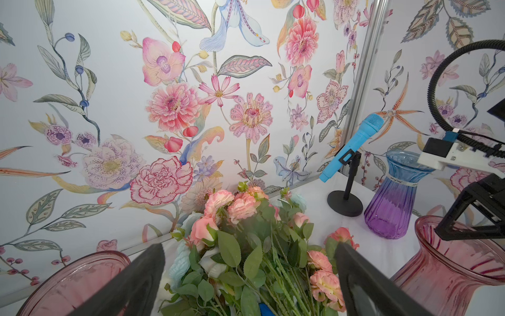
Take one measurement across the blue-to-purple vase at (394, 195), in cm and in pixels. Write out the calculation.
True size ≈ 23.4 cm
Edges: (377, 234), (414, 152)
Apparent size = √((414 - 377)² + (234 - 152)²) = 90 px
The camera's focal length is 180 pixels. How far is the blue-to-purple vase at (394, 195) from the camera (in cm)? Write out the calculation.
Distance from the camera = focal length · true size / apparent size = 180 · 23.4 / 90 = 46.8 cm
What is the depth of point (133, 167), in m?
0.426
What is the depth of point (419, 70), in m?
0.558
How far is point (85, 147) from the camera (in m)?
0.368
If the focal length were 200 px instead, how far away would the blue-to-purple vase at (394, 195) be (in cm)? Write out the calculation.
Distance from the camera = focal length · true size / apparent size = 200 · 23.4 / 90 = 52.0 cm
